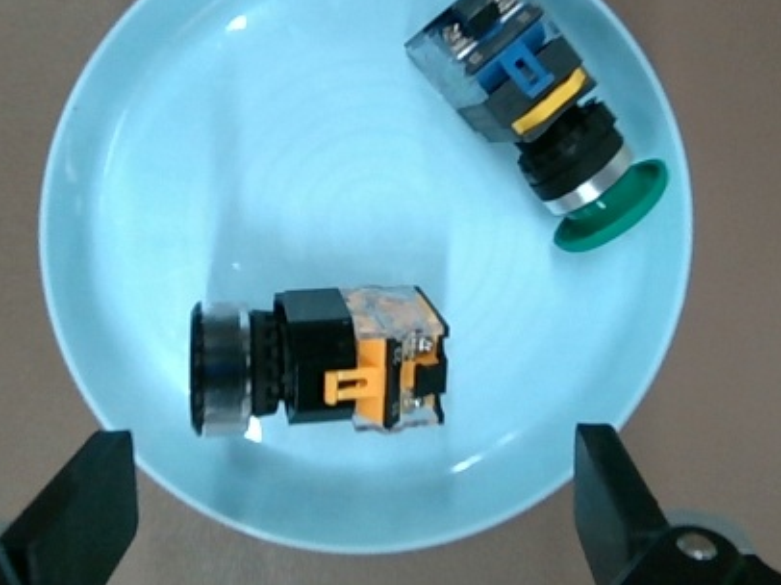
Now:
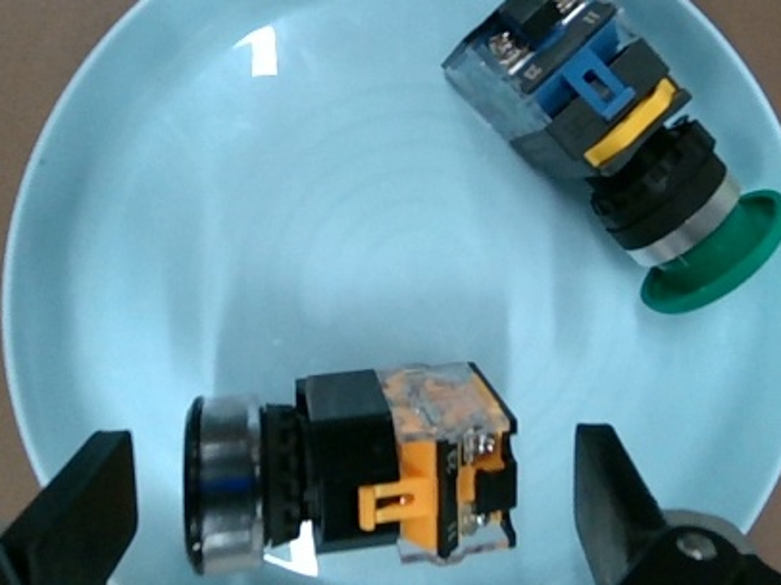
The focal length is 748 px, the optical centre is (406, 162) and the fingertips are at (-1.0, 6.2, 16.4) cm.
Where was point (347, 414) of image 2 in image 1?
[316, 318]
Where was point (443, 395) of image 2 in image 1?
[393, 308]
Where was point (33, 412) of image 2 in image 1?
[63, 313]
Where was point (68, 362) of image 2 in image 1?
[91, 273]
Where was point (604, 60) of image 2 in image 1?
[532, 51]
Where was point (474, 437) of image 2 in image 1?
[415, 339]
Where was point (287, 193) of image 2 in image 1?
[273, 143]
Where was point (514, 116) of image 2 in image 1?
[460, 90]
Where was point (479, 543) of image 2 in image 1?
[416, 419]
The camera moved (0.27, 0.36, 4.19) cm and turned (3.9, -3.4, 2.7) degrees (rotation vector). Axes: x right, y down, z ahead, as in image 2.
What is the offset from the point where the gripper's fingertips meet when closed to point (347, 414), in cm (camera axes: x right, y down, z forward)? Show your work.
In image 1: (316, 318)
Lens distortion: small
Corrected for the turn = (316, 318) rotated by (-3.9, 3.4, -2.7) degrees = (368, 374)
Parallax in y = 374 - 414 = -40 px
Pixels from centre = 374 - 162 = 212 px
Depth = (focal length × move down - pixels from centre × move ahead) / parallax = (748 × 0.36 - 212 × 4.19) / (-40) = (269.28 - 888.28) / (-40) = -619 / (-40) = 15.5 cm
Right of the camera = (x - centre x) × depth / focal length = (347 - 406) × 15.5 / 748 = -1.2 cm
Down from the camera = (y - centre y) × depth / focal length = (414 - 162) × 15.5 / 748 = 5.2 cm
Offset = (right, down, depth) - fingertips = (-1.2, 5.2, 15.5) - (-1.0, 6.2, 16.4) = (-0.2, -1.0, -0.9) cm
Between the fingers? maybe
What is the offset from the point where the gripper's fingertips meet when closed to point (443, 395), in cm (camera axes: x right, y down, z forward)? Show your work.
In image 1: (393, 308)
Lens distortion: small
Corrected for the turn = (393, 308) rotated by (-3.9, 3.4, -2.7) degrees = (446, 361)
Parallax in y = 361 - 395 = -34 px
Pixels from centre = 361 - 162 = 199 px
Depth = (focal length × move down - pixels from centre × move ahead) / parallax = (748 × 0.36 - 199 × 4.19) / (-34) = (269.28 - 833.81) / (-34) = -564.53 / (-34) = 16.6 cm
Right of the camera = (x - centre x) × depth / focal length = (443 - 406) × 16.6 / 748 = 0.8 cm
Down from the camera = (y - centre y) × depth / focal length = (395 - 162) × 16.6 / 748 = 5.2 cm
Offset = (right, down, depth) - fingertips = (0.8, 5.2, 16.6) - (-1.0, 6.2, 16.4) = (1.8, -1.0, 0.2) cm
Between the fingers? yes
